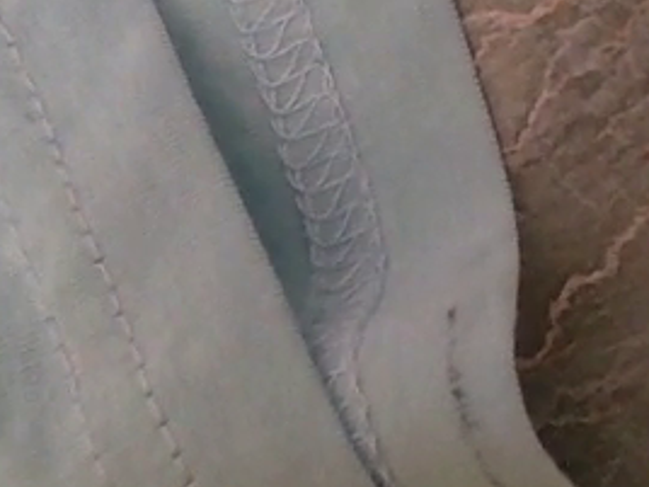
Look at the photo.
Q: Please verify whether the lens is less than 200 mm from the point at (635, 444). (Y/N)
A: Y
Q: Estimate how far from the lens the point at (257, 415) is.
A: The image puts the point at (257, 415) at a depth of 95 mm.
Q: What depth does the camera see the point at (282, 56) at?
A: The estimated depth of the point at (282, 56) from the camera is 90 mm.
